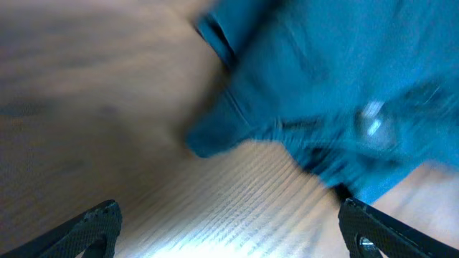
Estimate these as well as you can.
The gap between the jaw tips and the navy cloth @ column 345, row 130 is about 155 mm.
